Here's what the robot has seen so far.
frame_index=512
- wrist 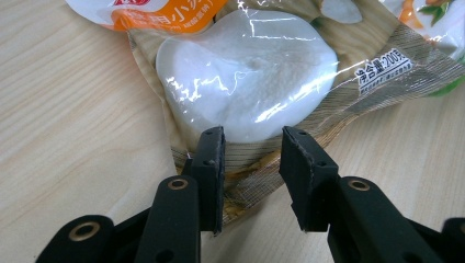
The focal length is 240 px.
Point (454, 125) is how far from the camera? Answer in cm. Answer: 15.0cm
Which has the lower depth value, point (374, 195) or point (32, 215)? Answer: point (374, 195)
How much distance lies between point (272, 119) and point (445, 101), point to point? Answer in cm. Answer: 14.4cm
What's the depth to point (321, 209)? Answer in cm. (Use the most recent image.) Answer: 7.3cm
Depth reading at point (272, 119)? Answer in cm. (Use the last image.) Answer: 9.5cm
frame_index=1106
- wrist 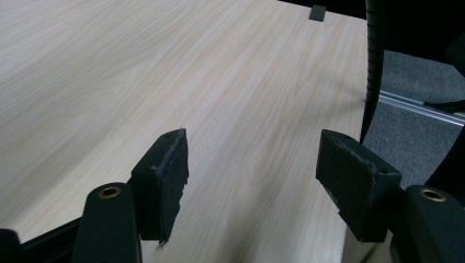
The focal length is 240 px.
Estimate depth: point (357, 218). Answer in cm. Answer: 7.5cm
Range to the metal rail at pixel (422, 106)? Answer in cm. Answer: 112.3cm
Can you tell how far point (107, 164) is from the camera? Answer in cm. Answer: 18.6cm
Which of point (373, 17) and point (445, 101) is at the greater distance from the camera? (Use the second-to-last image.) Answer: point (445, 101)
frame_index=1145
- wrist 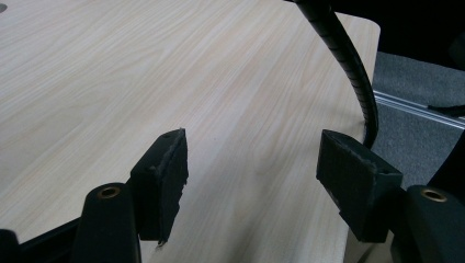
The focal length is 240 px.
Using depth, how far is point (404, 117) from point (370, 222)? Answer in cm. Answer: 127.0cm
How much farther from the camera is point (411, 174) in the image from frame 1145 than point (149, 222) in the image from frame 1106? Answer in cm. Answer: 83.4cm
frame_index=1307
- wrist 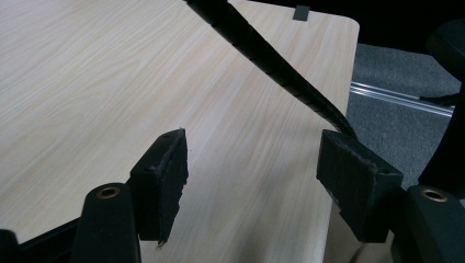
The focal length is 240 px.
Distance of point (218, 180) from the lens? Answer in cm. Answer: 18.1cm
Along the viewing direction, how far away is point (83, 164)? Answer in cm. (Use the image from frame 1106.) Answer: 18.6cm
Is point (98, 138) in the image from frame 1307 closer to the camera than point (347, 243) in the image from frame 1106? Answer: no
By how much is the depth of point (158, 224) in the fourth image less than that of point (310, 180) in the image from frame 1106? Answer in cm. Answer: 11.1cm
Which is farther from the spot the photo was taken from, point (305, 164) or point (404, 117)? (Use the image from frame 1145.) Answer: point (404, 117)
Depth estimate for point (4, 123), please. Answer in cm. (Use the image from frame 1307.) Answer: 22.0cm
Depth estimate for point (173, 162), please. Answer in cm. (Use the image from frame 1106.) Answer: 8.1cm
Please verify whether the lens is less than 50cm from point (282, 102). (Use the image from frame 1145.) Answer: yes
